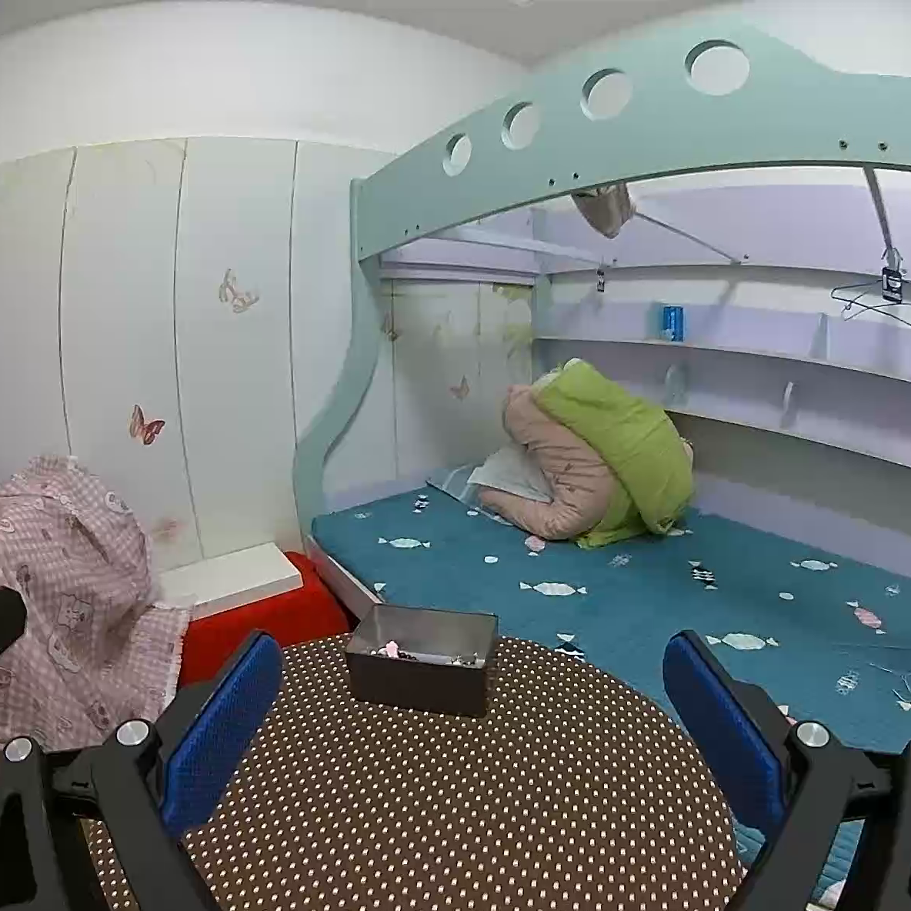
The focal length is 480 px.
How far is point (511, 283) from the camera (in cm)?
194.4
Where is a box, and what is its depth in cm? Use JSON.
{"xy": [452, 689], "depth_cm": 43.6}
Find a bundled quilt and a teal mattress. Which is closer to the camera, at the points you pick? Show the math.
Bundled quilt: at (610, 453), depth ≈ 138.4 cm
Teal mattress: at (849, 644), depth ≈ 83.2 cm
Comparison: 83.2 < 138.4
Closer: teal mattress
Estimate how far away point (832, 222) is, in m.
0.973
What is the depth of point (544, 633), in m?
1.039
